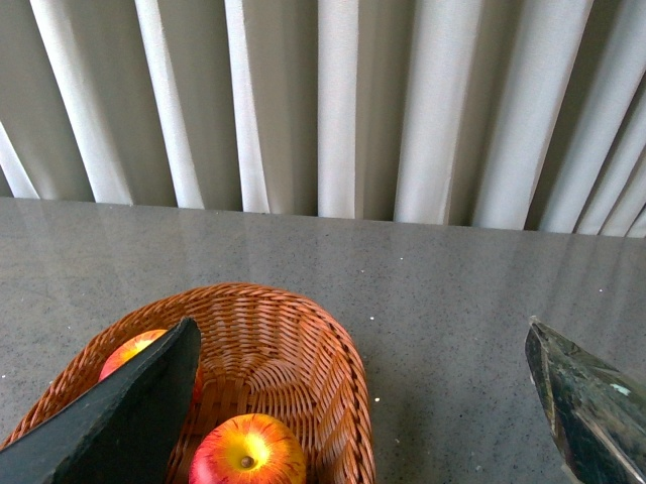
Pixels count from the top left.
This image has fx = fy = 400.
Guess how far the surface at 172,382 is from the lens.
(A) 4 cm
(B) 8 cm
(C) 36 cm
(D) 18 cm
Answer: (B) 8 cm
Guess how far the surface at 537,228 is from the lens.
(A) 45 cm
(B) 67 cm
(C) 101 cm
(D) 30 cm
Answer: (B) 67 cm
Guess how far the surface at 357,361 is from the lens.
(A) 31 cm
(B) 21 cm
(C) 14 cm
(D) 10 cm
Answer: (A) 31 cm
Guess how far the surface at 442,30 is from the lens.
(A) 89 cm
(B) 51 cm
Answer: (B) 51 cm
Guess how far the surface at 65,355 is from the lens.
(A) 41 cm
(B) 16 cm
(C) 26 cm
Answer: (A) 41 cm
Guess how far the surface at 373,357 is from the lens.
(A) 42 cm
(B) 22 cm
Answer: (A) 42 cm
Can you tell how far the surface at 233,197 is from the camera?
(A) 106 cm
(B) 72 cm
Answer: (B) 72 cm
How far does the surface at 373,357 sit from the surface at 172,382?
(A) 35 cm
(B) 20 cm
(C) 64 cm
(D) 11 cm
Answer: (A) 35 cm
